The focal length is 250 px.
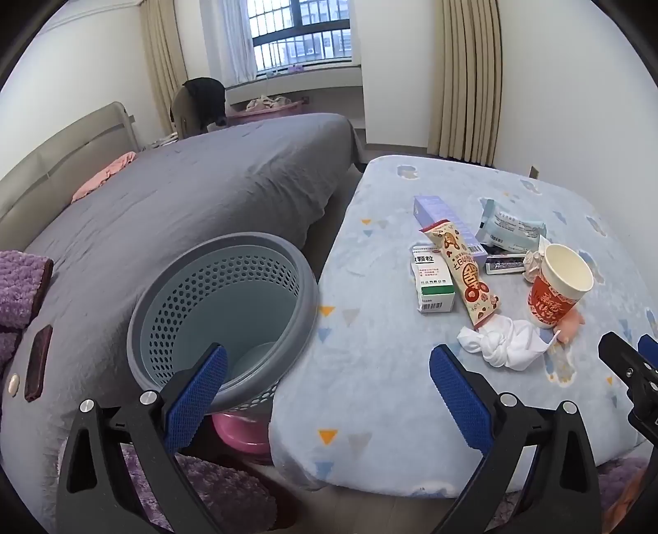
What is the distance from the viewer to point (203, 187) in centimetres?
51.4

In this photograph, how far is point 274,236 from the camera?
342mm

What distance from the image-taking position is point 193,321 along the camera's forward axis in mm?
386

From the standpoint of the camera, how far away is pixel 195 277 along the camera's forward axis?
37.4cm

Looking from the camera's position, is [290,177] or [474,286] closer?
[474,286]

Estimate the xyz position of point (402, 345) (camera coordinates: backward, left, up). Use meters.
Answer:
(-0.233, -0.071, -0.068)

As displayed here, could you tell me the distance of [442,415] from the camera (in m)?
0.177

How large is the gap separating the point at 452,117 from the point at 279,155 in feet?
4.978

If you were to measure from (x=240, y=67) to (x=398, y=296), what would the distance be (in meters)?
2.980

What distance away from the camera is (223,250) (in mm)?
372

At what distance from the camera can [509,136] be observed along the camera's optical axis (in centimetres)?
116.4

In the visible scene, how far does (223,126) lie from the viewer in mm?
1643

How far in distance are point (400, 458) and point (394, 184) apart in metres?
0.463

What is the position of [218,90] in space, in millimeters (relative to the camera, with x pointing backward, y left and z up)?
(-1479, 901, 1492)

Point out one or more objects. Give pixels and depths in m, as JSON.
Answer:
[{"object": "bin", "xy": [222, 312], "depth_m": 0.430}]

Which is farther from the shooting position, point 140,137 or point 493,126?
point 140,137

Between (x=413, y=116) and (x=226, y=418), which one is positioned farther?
(x=413, y=116)

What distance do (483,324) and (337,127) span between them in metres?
0.998
